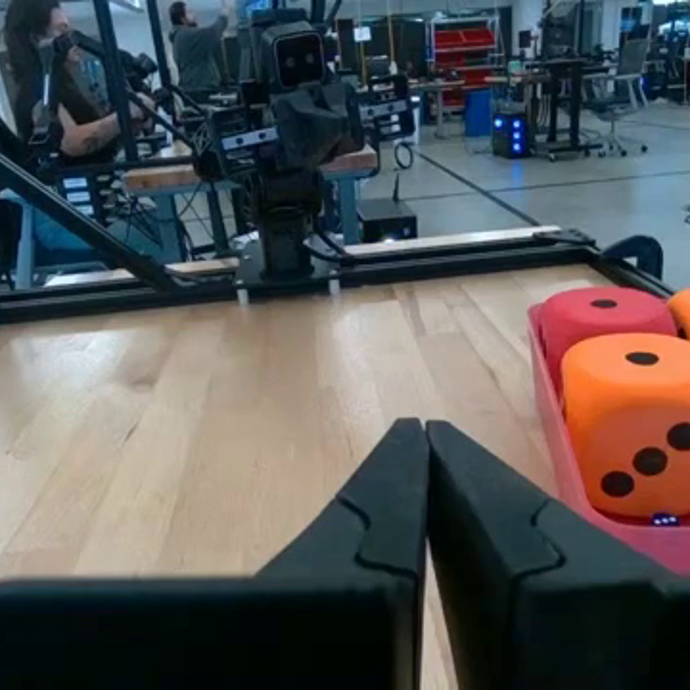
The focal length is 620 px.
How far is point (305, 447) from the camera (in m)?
0.433
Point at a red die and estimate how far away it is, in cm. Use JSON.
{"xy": [589, 313], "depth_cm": 40.7}
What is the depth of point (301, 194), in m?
0.692
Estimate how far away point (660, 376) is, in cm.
32.0
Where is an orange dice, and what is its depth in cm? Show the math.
Pixel: (644, 386)
Edge pixels: (642, 334), (654, 512)
Size in the image = √((654 - 642)² + (512 - 334)²) = 178 px
Real size ≈ 9.9 cm
Distance from the camera = focal length · real size / size in the image = 620 · 9.9 / 178 = 34.5 cm
